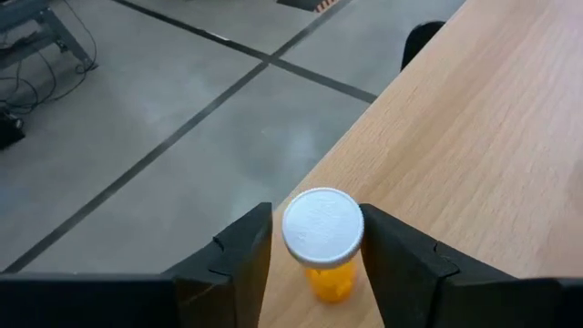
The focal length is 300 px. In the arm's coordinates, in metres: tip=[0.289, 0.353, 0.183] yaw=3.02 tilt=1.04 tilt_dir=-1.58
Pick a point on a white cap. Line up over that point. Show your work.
White cap: pixel (321, 239)
Where the gripper would land: (320, 217)
Error right in the picture ≈ 0.001 m
Error up in the picture ≈ -0.015 m
Picture right, in the arm's axes = (cos(yaw), sin(yaw)) = (cos(3.02), sin(3.02)) = (-0.993, 0.121)
Picture up, in the arm's axes = (-sin(yaw), cos(yaw)) = (-0.121, -0.993)
Move = error right · picture right + error up · picture up = 0.001 · (-0.993, 0.121) + (-0.015) · (-0.121, -0.993) = (0.001, 0.015) m
New position = tip + move = (0.289, 0.353) + (0.001, 0.015) = (0.290, 0.368) m
Length of the move = √(0.001² + 0.015²) = 0.015 m
Lined up before moving (within 0.02 m)? 0.015 < 0.02, so yes
